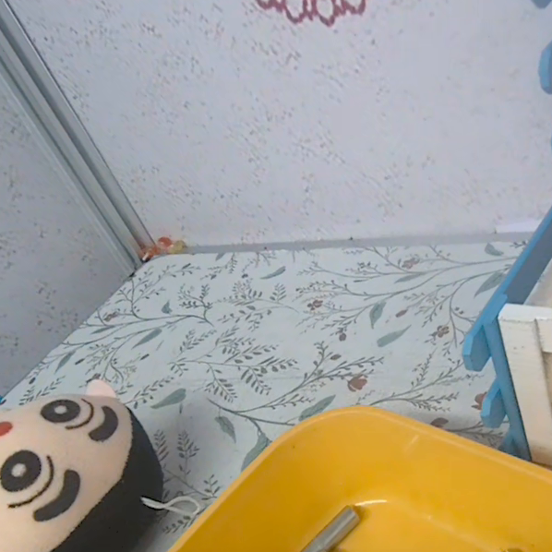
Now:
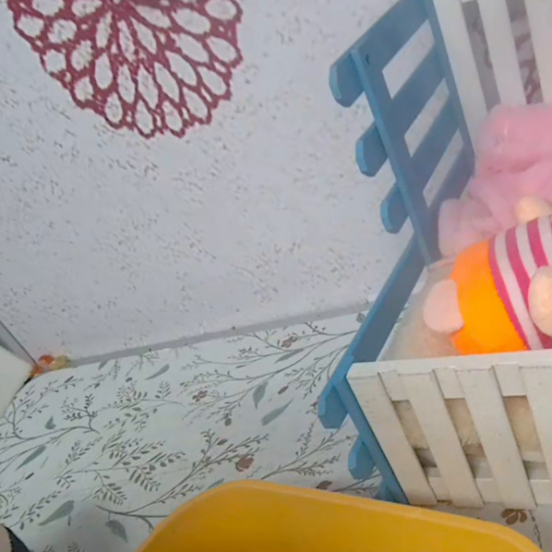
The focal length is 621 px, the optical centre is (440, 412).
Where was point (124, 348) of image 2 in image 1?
[240, 242]
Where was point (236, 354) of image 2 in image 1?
[355, 267]
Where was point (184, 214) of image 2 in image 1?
[320, 111]
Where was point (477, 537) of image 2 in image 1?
out of view
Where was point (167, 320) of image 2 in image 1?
[286, 220]
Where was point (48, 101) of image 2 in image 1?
out of view
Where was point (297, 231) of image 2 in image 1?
[435, 144]
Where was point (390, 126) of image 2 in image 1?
out of view
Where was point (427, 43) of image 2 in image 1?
out of view
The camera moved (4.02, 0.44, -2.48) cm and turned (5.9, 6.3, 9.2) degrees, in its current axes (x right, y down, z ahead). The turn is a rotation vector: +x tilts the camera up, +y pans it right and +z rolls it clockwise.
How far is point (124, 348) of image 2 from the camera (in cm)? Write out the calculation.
Same point in image 1: (240, 242)
Lens distortion: small, but non-square pixels can throw off triangulation
Estimated depth ~ 75.3 cm
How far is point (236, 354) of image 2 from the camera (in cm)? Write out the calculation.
Same point in image 1: (355, 267)
Lens distortion: small, but non-square pixels can throw off triangulation
Estimated depth ~ 61.3 cm
